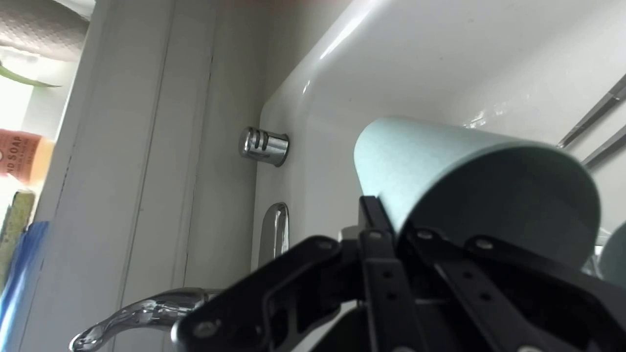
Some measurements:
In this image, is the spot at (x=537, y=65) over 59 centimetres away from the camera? No
